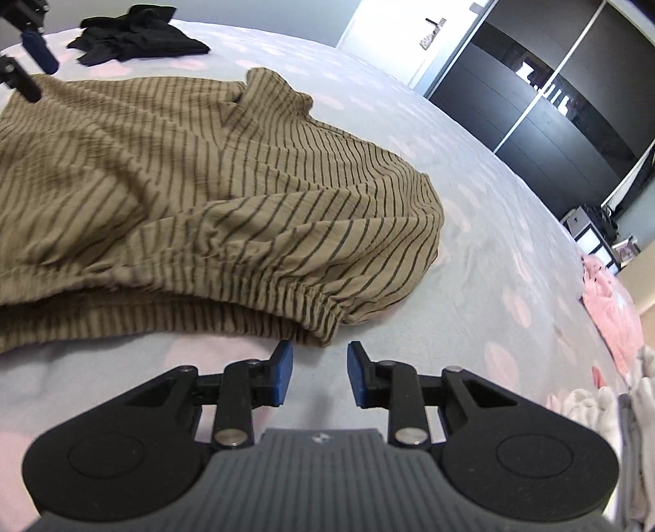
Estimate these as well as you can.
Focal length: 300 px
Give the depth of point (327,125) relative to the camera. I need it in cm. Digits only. 41.1
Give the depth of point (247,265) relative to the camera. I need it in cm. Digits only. 15.6
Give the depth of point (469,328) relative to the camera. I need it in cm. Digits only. 28.0
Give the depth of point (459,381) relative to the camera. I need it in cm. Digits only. 7.8
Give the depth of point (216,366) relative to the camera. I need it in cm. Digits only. 15.9
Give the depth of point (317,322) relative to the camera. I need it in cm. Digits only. 16.2
